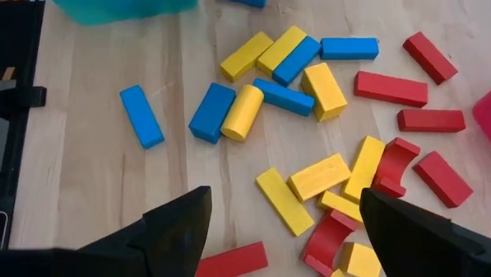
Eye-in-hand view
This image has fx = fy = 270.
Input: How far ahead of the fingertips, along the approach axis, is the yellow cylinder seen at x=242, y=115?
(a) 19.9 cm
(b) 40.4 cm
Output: a
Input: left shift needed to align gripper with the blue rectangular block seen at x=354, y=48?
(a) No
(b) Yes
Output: a
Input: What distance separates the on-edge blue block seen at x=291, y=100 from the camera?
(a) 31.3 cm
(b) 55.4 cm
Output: a
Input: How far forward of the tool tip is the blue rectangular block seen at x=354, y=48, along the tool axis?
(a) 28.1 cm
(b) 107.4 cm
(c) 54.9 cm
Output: a
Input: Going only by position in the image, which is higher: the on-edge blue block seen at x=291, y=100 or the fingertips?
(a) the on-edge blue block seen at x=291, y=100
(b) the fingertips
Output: a
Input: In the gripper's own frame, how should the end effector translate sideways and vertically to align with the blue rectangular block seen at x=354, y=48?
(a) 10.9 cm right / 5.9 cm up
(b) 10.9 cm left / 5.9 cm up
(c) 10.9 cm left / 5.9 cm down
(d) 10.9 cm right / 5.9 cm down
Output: a
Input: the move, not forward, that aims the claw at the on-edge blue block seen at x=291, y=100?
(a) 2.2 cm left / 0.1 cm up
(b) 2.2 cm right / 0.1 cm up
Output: b
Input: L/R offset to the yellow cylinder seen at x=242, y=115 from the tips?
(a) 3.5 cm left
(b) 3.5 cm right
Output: a
